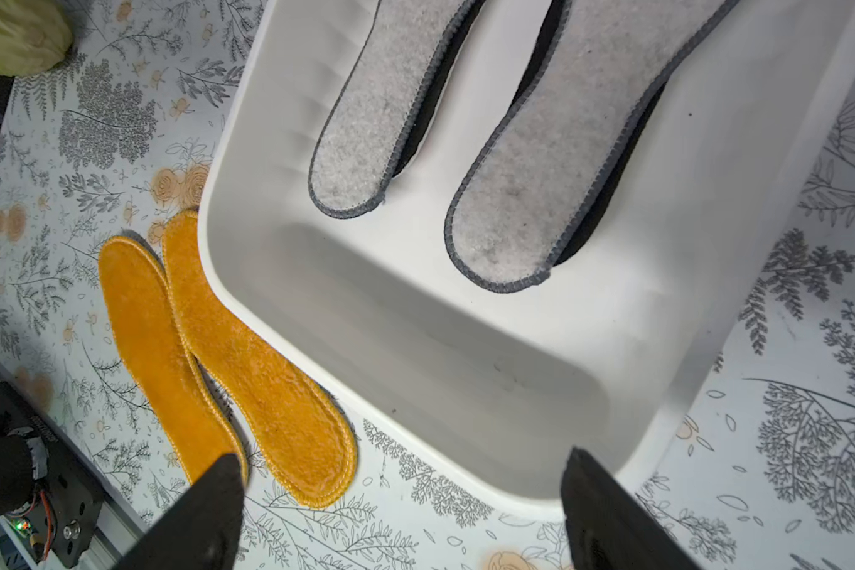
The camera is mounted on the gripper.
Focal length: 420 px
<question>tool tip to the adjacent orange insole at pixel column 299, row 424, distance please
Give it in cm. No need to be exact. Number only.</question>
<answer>21</answer>
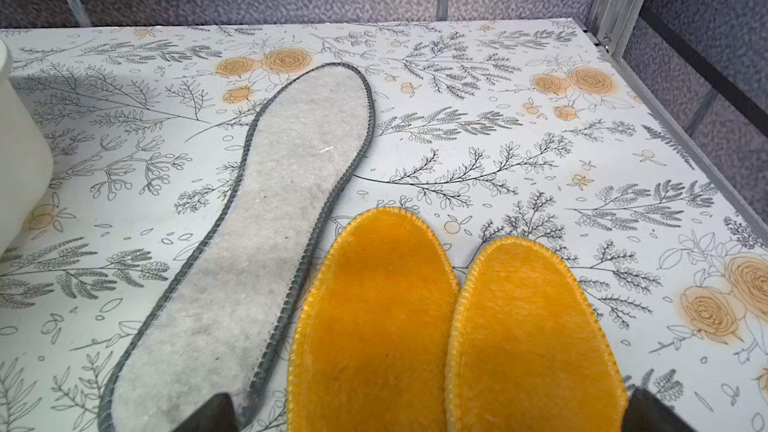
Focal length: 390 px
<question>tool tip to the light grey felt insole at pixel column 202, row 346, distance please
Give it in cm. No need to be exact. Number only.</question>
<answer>12</answer>
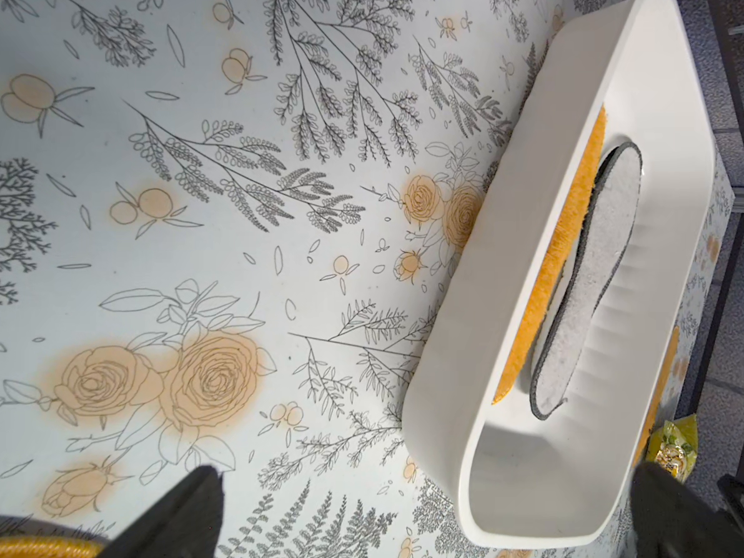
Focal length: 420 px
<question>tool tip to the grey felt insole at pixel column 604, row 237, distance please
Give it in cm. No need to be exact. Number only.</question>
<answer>34</answer>
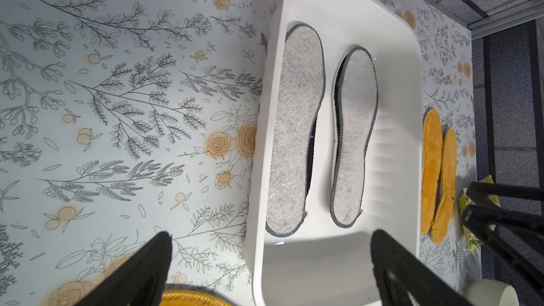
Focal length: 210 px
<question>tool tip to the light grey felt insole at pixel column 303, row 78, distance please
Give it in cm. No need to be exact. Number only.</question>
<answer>21</answer>
